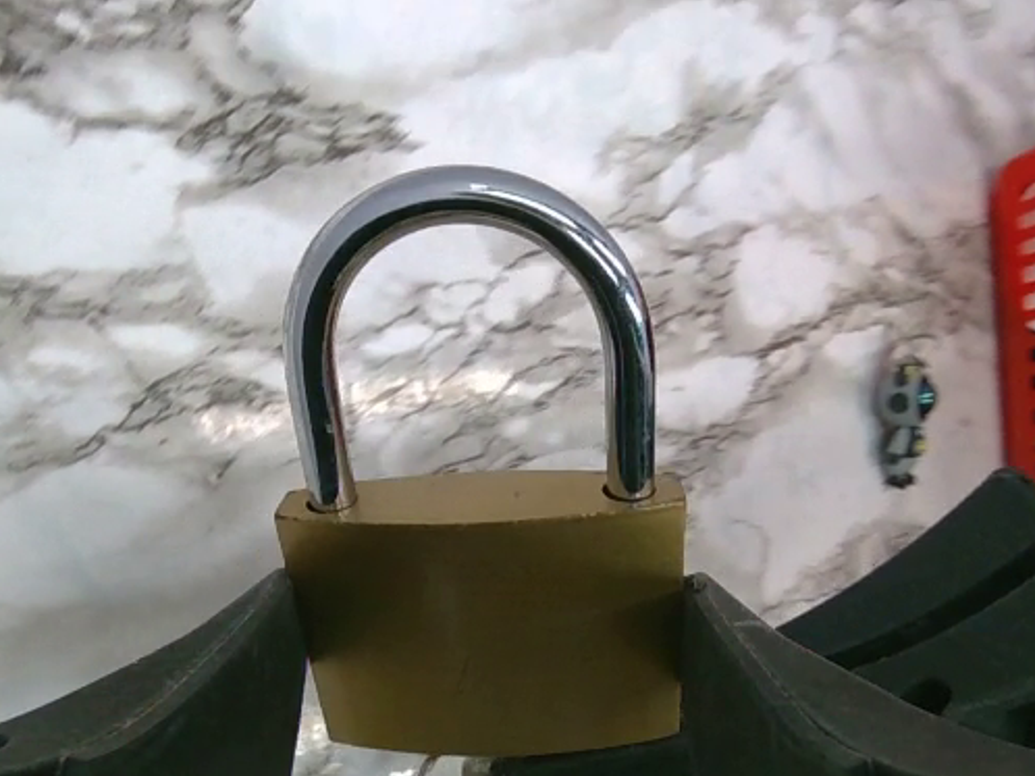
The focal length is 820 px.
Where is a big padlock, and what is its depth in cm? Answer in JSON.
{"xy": [491, 612], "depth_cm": 13.3}
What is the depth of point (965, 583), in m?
0.159
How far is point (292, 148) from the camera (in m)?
0.227
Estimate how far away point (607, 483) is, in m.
0.133
